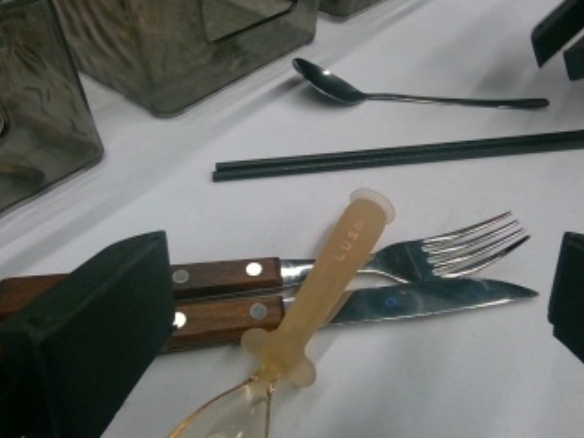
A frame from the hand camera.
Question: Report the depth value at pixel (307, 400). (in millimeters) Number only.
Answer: 132

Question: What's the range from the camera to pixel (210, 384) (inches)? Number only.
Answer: 5.3

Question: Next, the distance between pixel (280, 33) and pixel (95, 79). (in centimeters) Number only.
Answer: 11.8

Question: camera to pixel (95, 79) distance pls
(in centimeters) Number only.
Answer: 24.6

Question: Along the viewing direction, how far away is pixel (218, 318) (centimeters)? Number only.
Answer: 13.9

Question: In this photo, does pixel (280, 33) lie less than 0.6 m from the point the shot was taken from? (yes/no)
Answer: Yes.

